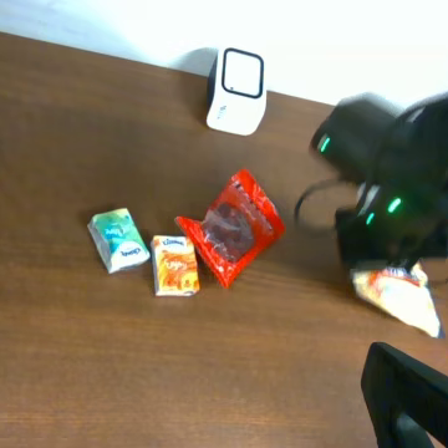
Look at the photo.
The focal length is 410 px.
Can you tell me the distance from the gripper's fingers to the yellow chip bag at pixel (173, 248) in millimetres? ~416 mm.
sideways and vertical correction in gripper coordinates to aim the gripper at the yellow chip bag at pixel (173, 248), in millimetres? 6 mm right, 180 mm down.
